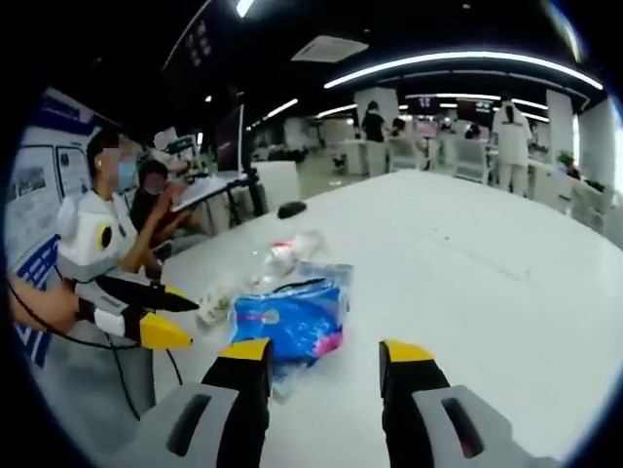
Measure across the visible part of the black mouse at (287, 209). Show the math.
Actual span: about 9.1 cm
Endpoints: (277, 215), (303, 202)
Span in the image = sqrt((303 - 277)^2 + (215 - 202)^2) = 29 px
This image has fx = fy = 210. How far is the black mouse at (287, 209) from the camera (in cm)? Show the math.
Depth = focal length * actual span / span in the image = 210 * 9.1 / 29 = 65.9 cm
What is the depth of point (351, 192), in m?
0.750
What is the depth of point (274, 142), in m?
4.487
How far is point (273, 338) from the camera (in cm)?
20.0
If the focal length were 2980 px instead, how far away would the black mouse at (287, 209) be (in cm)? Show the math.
Depth = focal length * actual span / span in the image = 2980 * 9.1 / 29 = 935.1 cm
